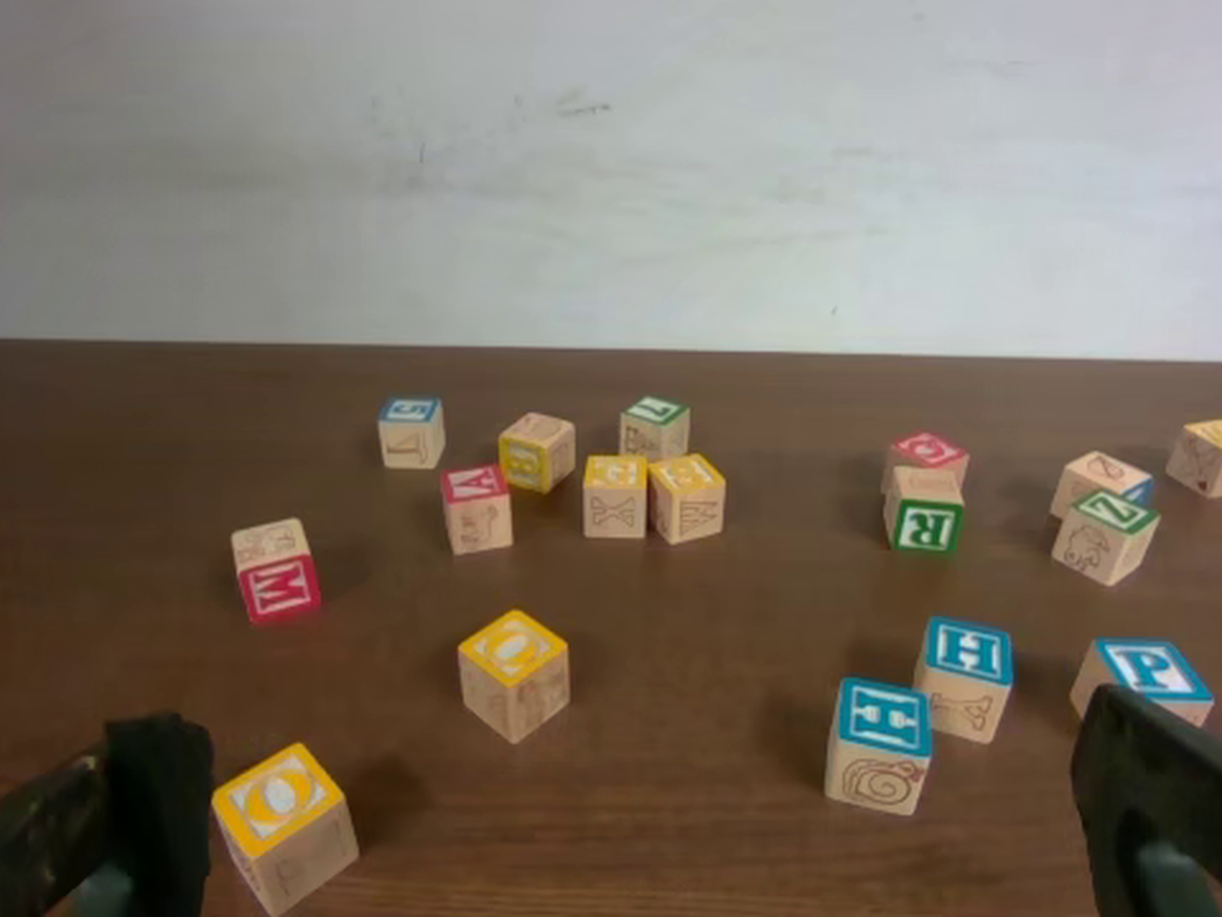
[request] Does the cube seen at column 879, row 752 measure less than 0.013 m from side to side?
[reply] nope
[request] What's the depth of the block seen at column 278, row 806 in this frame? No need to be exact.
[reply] Its depth is about 25 cm.
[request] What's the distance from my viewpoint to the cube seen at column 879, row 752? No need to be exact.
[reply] The cube seen at column 879, row 752 sits about 27 cm away.
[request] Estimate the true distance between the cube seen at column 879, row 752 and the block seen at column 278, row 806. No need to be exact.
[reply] About 19 cm.
